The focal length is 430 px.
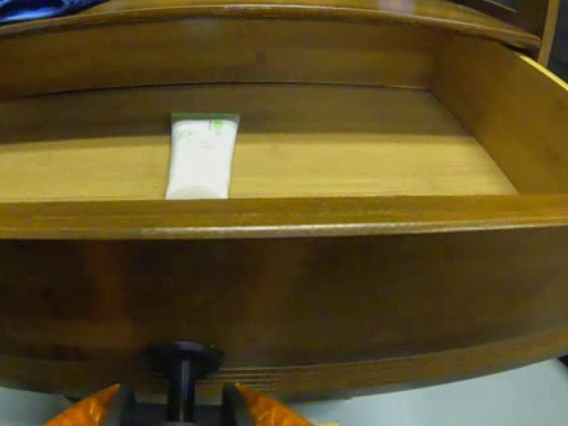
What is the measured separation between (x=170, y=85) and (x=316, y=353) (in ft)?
1.117

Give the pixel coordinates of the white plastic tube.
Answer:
[202,155]

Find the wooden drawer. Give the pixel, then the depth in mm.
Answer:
(199, 281), 108 mm

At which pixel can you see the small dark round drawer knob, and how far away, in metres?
(181, 368), 0.120 metres

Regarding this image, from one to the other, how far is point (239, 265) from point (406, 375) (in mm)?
90

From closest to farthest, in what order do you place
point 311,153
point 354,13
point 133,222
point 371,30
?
point 133,222, point 354,13, point 311,153, point 371,30

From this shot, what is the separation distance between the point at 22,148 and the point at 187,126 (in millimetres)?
139

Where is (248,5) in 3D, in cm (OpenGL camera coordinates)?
(-1.4, 14.3, -22.8)

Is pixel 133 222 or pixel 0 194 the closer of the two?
pixel 133 222

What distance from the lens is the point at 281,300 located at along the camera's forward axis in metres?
0.117

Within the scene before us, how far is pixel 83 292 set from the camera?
10.6 centimetres

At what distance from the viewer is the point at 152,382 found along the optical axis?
13.6 centimetres

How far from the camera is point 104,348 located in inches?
4.84

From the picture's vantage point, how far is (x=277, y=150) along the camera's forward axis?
314 millimetres

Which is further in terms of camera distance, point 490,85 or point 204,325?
point 490,85

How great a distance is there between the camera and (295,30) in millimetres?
360

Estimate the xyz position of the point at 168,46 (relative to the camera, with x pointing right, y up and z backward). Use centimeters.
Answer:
(-9.9, 17.8, -35.4)

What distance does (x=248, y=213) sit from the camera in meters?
0.106

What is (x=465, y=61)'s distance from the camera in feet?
1.131
